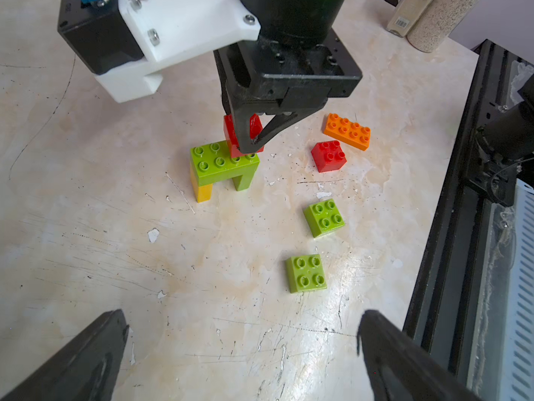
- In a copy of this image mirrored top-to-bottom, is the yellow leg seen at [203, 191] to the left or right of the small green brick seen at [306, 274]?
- left
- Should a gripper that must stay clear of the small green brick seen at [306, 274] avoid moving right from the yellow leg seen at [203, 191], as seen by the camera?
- yes
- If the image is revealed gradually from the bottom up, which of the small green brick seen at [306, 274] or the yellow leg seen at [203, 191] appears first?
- the small green brick
